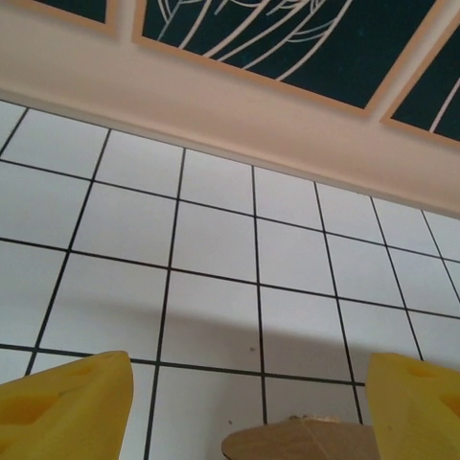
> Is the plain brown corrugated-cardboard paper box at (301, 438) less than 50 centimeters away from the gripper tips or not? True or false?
True
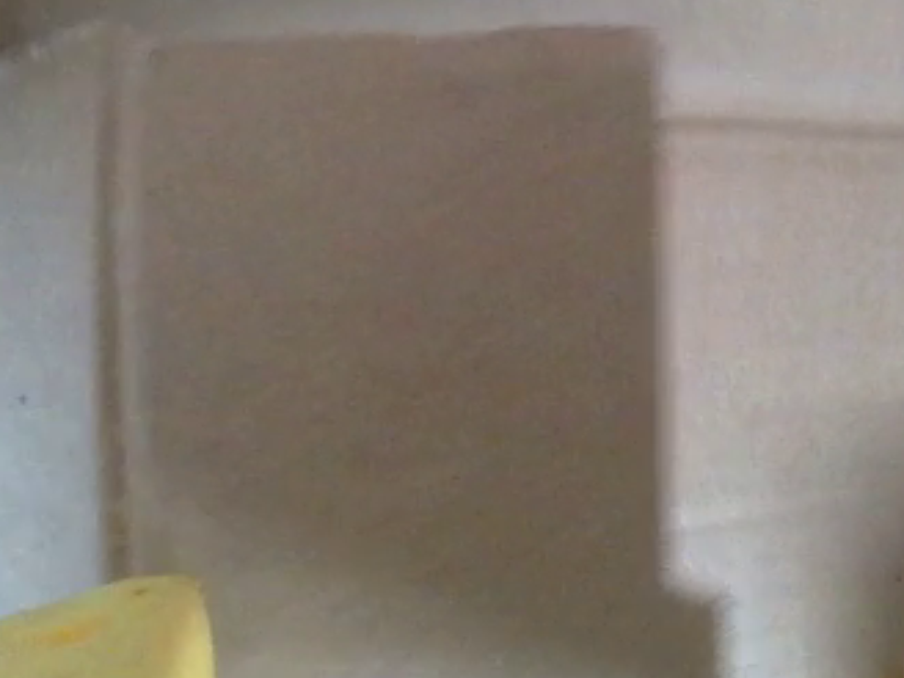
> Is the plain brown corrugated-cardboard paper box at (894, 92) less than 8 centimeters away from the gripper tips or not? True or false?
False
